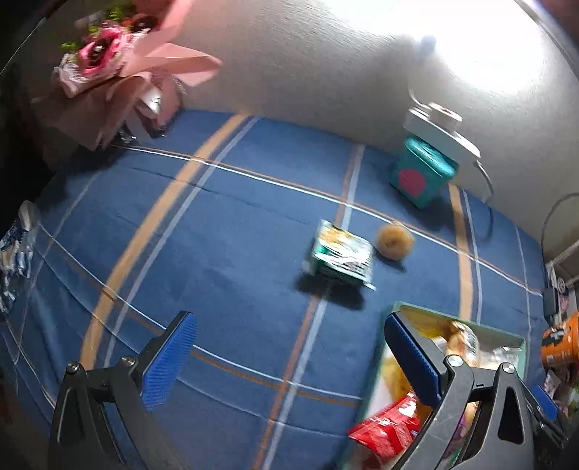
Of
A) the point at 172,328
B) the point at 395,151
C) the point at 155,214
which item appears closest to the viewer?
the point at 172,328

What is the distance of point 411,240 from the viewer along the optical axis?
0.230 m

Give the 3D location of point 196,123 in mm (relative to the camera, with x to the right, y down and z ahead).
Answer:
(-179, -218, 373)

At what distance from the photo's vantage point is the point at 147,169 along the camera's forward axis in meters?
0.303

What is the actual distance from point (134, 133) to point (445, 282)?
52.4cm

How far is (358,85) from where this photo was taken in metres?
0.287

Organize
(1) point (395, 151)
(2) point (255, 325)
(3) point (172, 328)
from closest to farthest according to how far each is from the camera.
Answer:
(3) point (172, 328) → (2) point (255, 325) → (1) point (395, 151)

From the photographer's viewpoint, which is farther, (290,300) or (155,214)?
(155,214)

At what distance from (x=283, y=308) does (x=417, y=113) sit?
31.1 cm

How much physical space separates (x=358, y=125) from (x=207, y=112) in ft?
0.987

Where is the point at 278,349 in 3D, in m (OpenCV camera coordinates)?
(-0.011, 0.109, 0.195)

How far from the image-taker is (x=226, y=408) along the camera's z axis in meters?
0.158

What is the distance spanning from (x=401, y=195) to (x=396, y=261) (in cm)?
11.9

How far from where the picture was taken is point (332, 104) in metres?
0.330

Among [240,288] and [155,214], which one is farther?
[155,214]

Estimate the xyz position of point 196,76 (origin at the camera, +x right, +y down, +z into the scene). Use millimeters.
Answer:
(-127, -222, 236)

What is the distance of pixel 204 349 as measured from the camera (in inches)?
7.36

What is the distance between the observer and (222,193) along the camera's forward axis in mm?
285

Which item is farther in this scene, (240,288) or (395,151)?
(395,151)

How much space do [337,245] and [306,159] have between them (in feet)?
0.537

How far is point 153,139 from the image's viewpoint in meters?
0.348

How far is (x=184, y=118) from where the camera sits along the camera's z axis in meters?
0.387

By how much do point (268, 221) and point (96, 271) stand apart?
24.1 centimetres
